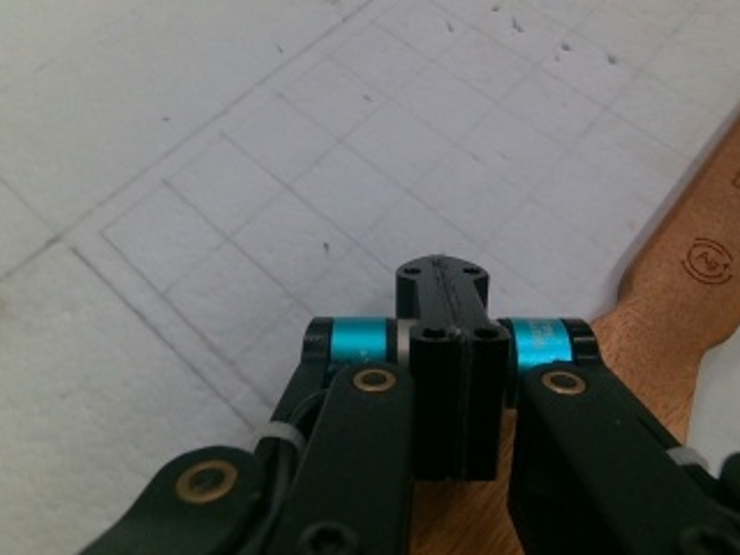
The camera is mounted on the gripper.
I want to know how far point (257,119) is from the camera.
5.4 inches
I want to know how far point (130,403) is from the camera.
4.2 inches
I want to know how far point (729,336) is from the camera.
4.3 inches
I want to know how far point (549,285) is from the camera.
4.6 inches
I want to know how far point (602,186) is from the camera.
5.1 inches
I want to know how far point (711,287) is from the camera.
4.4 inches
